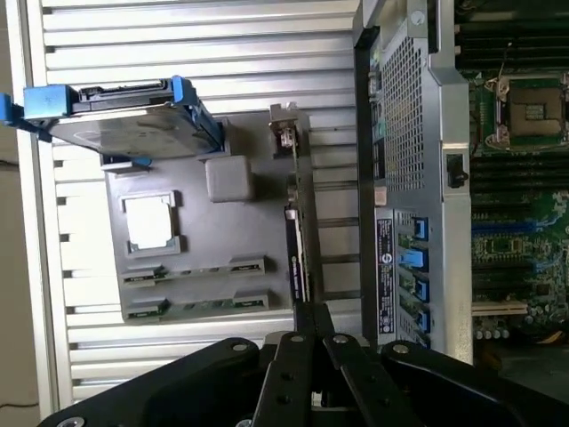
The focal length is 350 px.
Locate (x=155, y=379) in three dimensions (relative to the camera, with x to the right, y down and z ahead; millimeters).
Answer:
(-32, 40, 85)

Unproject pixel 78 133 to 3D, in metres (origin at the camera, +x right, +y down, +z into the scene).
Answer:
(-0.144, -0.059, 0.243)

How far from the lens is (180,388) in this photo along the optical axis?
84mm

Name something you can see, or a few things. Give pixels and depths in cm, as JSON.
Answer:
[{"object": "ram", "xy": [209, 307], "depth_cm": 36.1}]

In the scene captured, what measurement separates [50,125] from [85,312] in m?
0.23

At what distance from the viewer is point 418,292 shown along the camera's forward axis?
240mm

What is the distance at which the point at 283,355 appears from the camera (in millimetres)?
96

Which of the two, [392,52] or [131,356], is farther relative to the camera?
[131,356]

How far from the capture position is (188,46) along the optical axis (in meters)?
0.38

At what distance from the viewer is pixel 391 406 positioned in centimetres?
7.2

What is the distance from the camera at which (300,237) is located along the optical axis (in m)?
0.30

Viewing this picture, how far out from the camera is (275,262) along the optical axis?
369 millimetres

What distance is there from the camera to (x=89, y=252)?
1.234ft

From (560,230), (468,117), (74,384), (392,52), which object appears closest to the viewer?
(468,117)

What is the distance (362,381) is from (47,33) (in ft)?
1.52

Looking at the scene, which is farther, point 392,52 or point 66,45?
point 66,45

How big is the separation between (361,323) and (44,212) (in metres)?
0.36

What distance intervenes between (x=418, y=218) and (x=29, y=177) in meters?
0.39
